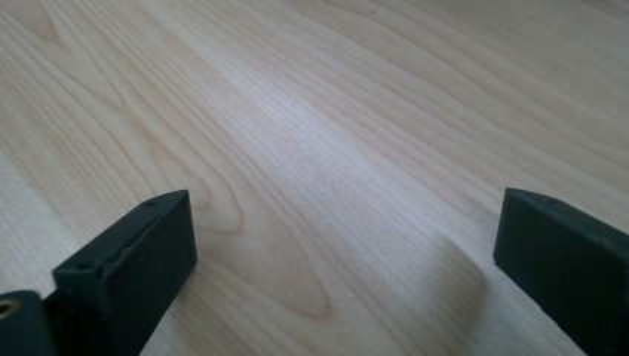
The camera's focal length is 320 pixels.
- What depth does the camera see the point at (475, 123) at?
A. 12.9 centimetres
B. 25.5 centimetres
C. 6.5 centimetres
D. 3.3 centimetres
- A
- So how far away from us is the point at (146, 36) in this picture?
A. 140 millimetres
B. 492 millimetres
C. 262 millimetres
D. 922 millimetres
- A
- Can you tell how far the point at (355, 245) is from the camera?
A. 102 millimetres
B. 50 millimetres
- A
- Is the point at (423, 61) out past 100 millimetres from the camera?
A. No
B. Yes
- B
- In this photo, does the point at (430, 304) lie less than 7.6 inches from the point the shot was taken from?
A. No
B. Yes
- B
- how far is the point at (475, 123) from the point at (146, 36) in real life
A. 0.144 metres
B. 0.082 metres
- A
